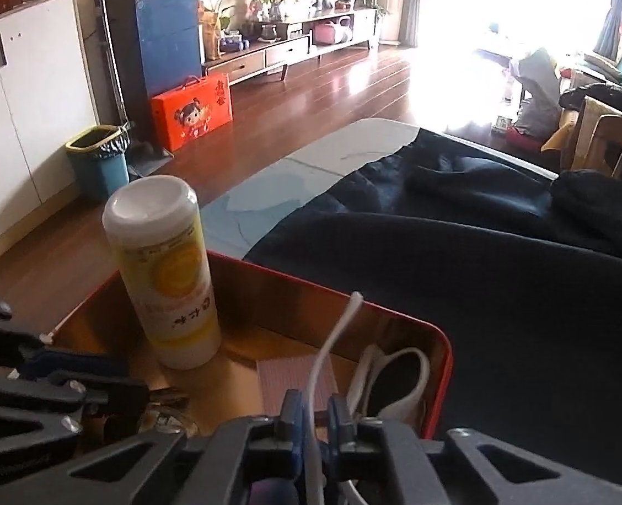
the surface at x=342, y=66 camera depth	3.44 m
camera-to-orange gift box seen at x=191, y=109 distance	2.08 m
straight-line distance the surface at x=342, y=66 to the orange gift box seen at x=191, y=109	1.87 m
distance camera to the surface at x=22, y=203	1.51 m
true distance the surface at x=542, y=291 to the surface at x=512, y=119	2.49 m
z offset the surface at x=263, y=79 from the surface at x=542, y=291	2.73 m
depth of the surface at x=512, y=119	2.31 m
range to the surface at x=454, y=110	2.79 m
